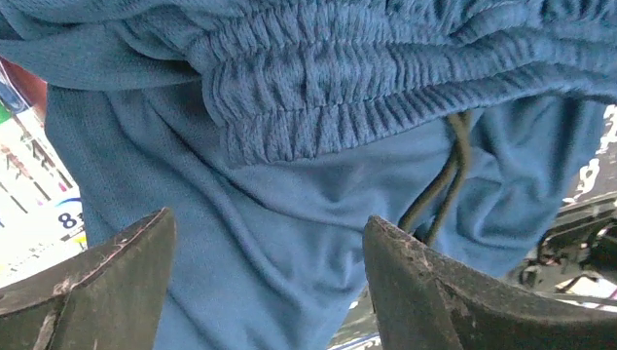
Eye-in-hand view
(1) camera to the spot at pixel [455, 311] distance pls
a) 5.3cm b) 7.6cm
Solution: b)
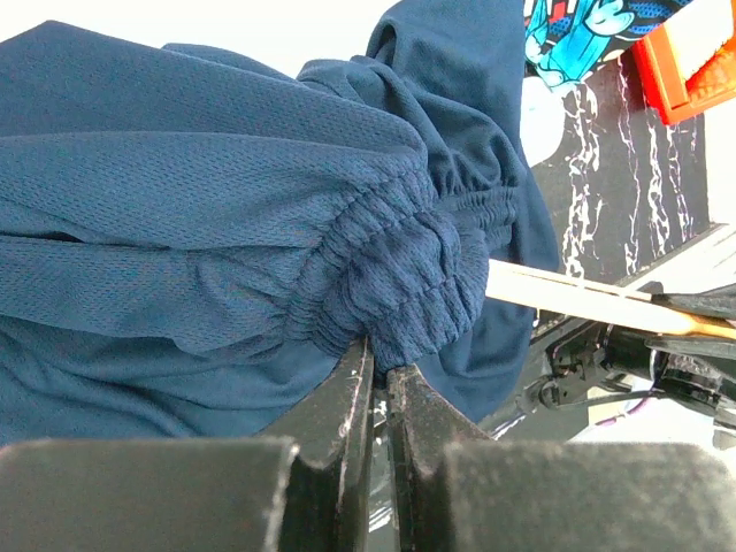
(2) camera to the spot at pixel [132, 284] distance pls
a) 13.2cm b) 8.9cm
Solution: a)
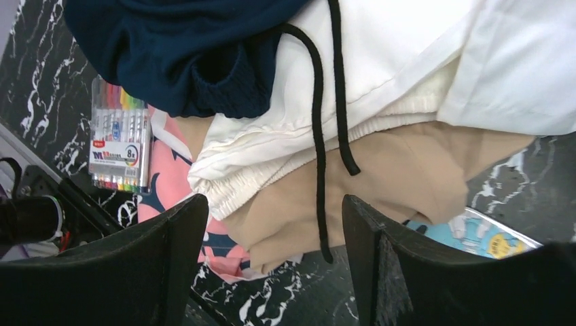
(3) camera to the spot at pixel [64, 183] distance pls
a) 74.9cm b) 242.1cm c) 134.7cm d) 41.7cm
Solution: d)
